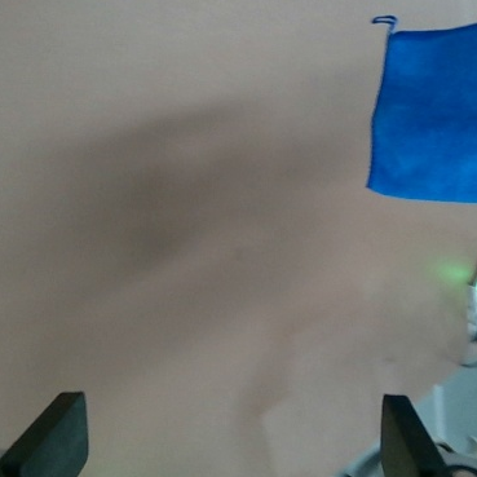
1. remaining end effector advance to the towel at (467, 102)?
22.6 cm
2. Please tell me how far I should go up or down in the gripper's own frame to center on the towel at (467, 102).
up by 14.3 cm
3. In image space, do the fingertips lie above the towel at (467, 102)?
no
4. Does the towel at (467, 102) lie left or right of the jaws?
right
